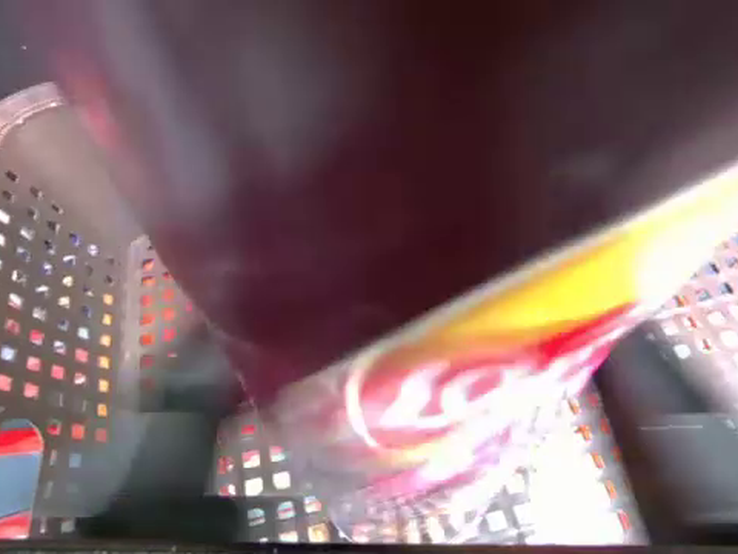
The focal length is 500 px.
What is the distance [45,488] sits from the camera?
0.179 m

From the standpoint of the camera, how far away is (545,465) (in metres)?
0.202

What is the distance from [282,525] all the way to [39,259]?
145 mm

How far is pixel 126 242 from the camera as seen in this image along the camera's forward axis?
0.853ft

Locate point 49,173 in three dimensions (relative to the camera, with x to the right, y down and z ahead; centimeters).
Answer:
(-13.8, -4.5, 22.1)

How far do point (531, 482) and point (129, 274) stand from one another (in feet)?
0.689

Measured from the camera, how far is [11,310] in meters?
0.188

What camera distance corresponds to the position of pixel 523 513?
194mm

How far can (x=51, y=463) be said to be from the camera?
18.3cm

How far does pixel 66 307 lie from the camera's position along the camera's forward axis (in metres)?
0.215

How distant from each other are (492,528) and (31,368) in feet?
0.599

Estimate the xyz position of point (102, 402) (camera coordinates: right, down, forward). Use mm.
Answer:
(-113, 53, 215)

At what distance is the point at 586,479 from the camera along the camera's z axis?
197 mm

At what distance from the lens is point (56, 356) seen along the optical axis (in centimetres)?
20.1

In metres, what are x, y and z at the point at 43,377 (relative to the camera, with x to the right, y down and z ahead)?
(-0.123, 0.038, 0.192)
